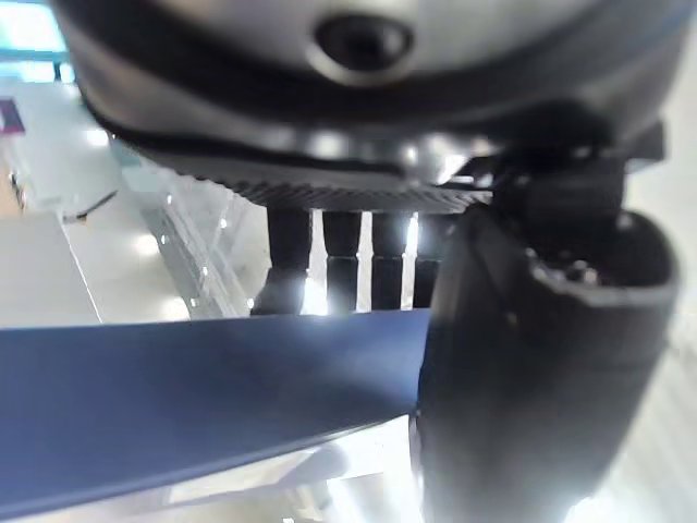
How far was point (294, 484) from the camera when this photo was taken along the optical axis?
0.108 m

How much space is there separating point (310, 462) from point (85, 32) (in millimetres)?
88

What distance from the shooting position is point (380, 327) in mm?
98

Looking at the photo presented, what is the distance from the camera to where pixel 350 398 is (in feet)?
0.257

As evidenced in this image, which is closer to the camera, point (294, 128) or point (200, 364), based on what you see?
point (294, 128)

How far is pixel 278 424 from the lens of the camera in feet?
0.222

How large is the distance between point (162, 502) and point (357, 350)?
0.052m

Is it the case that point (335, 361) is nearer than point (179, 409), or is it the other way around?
point (179, 409)

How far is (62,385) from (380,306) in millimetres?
109

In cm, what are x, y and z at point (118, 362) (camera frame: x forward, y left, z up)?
(6.0, 4.6, -1.5)

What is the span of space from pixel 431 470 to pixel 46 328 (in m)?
0.082

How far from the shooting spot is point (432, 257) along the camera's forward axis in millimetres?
136

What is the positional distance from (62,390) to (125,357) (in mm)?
10

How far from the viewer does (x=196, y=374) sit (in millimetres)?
66

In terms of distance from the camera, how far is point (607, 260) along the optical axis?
0.170ft

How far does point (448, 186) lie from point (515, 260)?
2.6 cm

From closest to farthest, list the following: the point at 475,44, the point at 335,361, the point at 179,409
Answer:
the point at 475,44 → the point at 179,409 → the point at 335,361

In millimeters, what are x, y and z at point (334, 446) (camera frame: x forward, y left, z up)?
(76, 6, -39)

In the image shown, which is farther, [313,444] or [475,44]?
[313,444]

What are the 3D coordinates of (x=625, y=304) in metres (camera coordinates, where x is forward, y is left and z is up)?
(0.040, -0.033, -0.003)

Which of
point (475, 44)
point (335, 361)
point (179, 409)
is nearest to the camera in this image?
point (475, 44)

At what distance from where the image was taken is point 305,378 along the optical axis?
7.7 centimetres

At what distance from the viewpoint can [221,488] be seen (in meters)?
0.075
